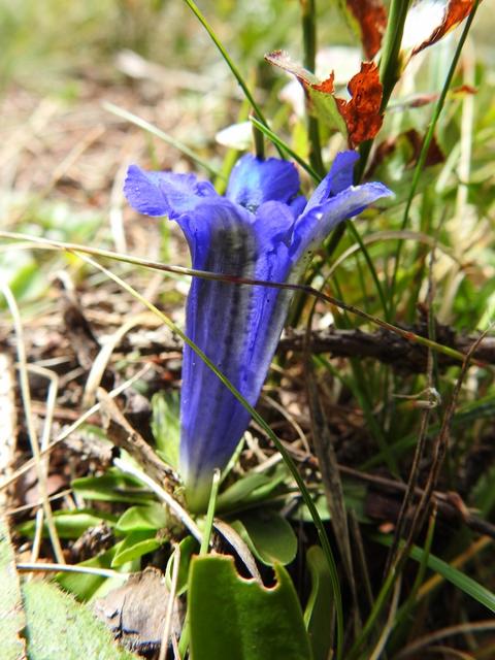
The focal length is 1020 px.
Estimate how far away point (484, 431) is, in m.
0.19
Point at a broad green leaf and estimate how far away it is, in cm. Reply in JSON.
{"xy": [70, 523], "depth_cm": 16.3}
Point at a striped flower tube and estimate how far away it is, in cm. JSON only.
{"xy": [239, 309], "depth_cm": 14.7}
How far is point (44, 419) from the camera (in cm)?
18.5
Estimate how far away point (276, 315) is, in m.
0.15
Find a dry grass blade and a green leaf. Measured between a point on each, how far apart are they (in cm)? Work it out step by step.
Dry grass blade: at (330, 480), depth ≈ 16.1 cm
Green leaf: at (111, 488), depth ≈ 16.6 cm
Difference in the image plane ≈ 3.5 cm
Depth difference = 16.6 - 16.1 = 0.5 cm
Straight-line distance = √(difference in the image plane² + depth difference²) = √(3.5² + 0.5²) = 3.5 cm
